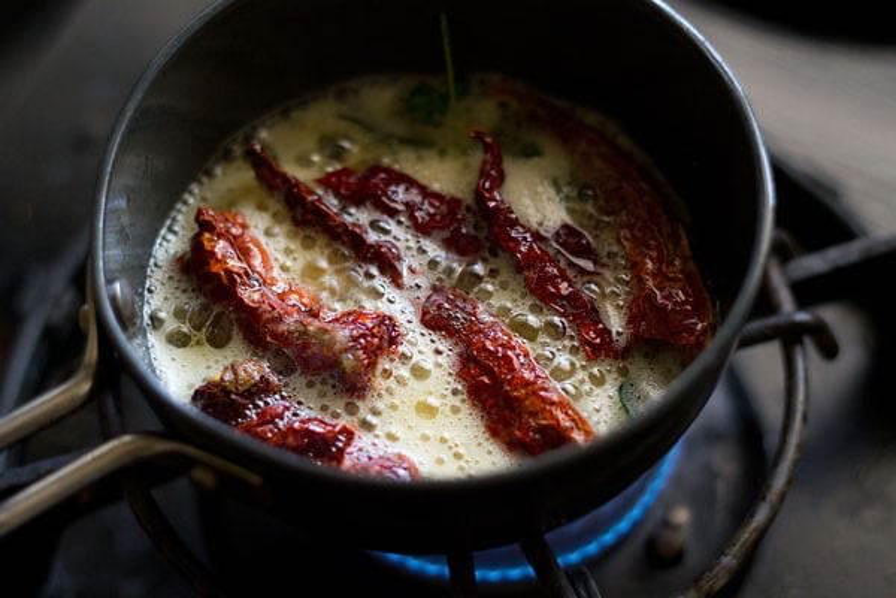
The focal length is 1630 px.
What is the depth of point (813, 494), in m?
0.38
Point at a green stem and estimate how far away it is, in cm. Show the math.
Location: (448, 57)
Endpoints: (442, 12), (453, 102)
Span in pixels = √((453 − 442)² + (102 − 12)²) = 91 px
Physical span ≈ 2.2 cm
Distance = focal length × physical span / span in pixels = 1630 × 2.2 / 91 = 39.4 cm
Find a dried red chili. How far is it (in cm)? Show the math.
Location: (636, 224)
Endpoints: (505, 84), (702, 344)
Span in pixels = √((702 − 505)² + (344 − 84)²) = 326 px
Physical span ≈ 7.4 cm
Distance = focal length × physical span / span in pixels = 1630 × 7.4 / 326 = 37.0 cm
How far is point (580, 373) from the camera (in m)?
0.35
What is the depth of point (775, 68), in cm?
45.6
